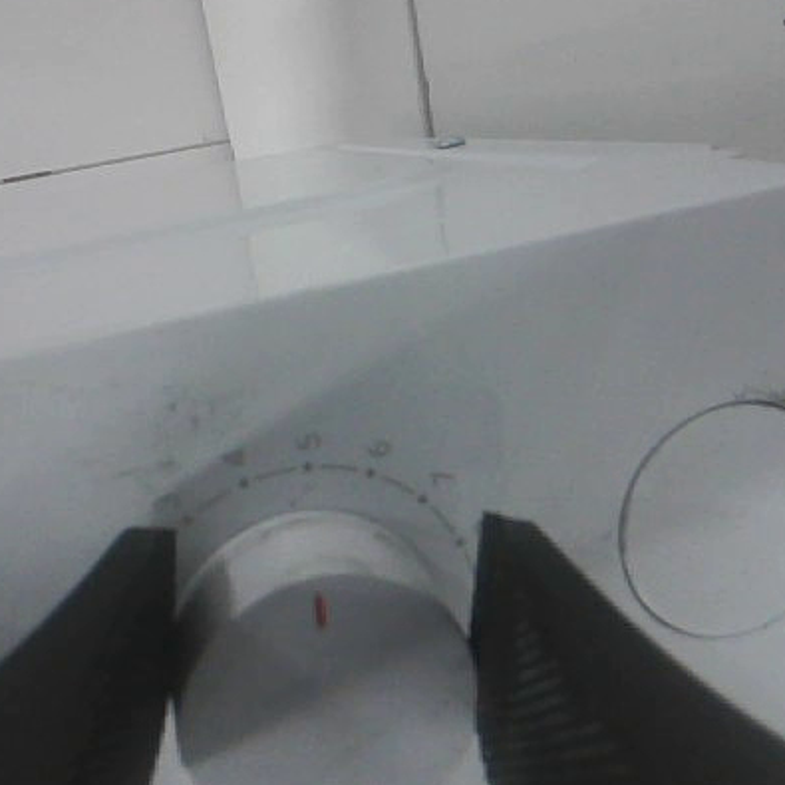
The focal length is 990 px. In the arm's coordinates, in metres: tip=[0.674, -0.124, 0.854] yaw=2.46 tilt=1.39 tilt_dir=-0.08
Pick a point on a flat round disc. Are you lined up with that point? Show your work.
Flat round disc: at (730, 517)
Where the gripper would land, going straight down: (323, 603)
Error right in the picture ~ -0.004 m
Error up in the picture ~ -0.011 m (as if seen from straight overhead; perspective puts the point's pixel above the landing spot)
Picture right, in the arm's axes = (cos(yaw), sin(yaw)) = (cos(2.46), sin(2.46)) = (-0.777, 0.630)
Picture up, in the arm's axes = (-sin(yaw), cos(yaw)) = (-0.630, -0.777)
Move = error right * picture right + error up * picture up = -0.004 * (-0.777, 0.630) + (-0.011) * (-0.630, -0.777) = (0.010, 0.006) m
Goal = tip + move = (0.674, -0.124) + (0.010, 0.006) = (0.684, -0.118) m
Length of the move = sqrt(0.010**2 + 0.006**2) = 0.012 m
Lined up (within 0.02 m)? 0.012 < 0.02, so yes
